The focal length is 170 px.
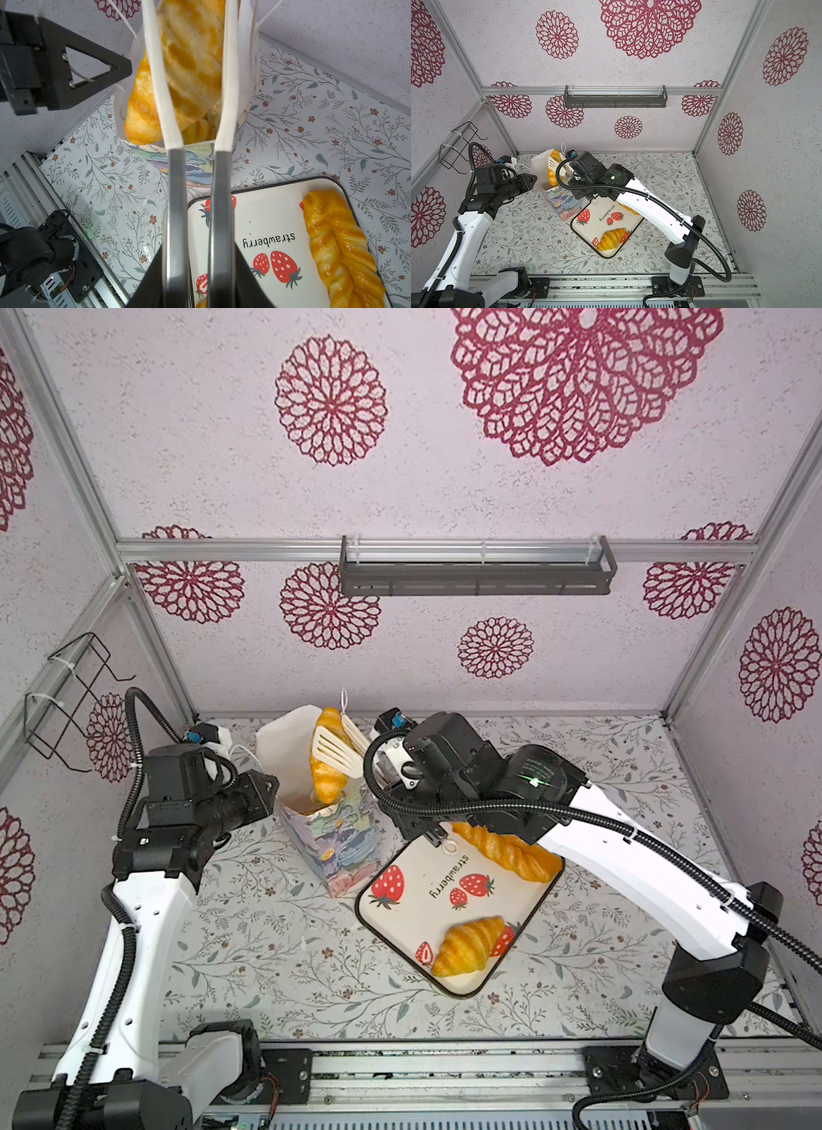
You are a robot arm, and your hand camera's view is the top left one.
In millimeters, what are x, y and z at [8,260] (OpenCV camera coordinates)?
(-304, 153, 257)

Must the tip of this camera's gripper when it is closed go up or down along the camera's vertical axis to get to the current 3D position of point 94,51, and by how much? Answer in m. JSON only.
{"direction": "up", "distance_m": 0.141}

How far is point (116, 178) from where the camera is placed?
0.443 metres

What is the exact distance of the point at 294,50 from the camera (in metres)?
0.518

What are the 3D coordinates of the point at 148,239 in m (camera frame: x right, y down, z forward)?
(-0.130, 0.184, 0.394)

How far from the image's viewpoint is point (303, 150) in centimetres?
42.3

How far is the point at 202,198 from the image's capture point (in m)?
0.396

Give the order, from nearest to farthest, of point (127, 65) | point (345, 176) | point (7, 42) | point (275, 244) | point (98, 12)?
point (7, 42)
point (127, 65)
point (275, 244)
point (345, 176)
point (98, 12)

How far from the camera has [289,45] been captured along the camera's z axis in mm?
536

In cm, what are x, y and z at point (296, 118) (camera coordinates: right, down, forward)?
(23.3, -8.6, 44.8)

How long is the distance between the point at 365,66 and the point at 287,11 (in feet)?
0.807

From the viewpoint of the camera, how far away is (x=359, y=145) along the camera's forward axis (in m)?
0.415

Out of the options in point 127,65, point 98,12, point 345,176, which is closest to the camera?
point 127,65

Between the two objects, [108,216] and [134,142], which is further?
[108,216]

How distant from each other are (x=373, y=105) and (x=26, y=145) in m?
0.947

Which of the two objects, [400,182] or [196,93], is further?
[400,182]

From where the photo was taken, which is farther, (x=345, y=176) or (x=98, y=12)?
(x=98, y=12)

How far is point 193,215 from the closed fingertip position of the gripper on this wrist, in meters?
0.312

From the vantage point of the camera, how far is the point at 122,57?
0.181 m

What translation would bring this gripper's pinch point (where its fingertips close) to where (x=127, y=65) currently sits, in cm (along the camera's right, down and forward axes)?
(-8.2, -14.1, 9.2)

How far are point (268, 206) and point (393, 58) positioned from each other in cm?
43.1

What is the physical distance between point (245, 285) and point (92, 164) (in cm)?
51.1

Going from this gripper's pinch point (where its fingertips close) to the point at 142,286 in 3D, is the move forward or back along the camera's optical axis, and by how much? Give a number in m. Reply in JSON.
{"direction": "back", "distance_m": 0.032}

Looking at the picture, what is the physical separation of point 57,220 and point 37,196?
10.5 cm

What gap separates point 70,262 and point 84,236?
5.2 centimetres

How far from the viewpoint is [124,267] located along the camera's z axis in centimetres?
38.2

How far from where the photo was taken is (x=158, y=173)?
0.436 meters
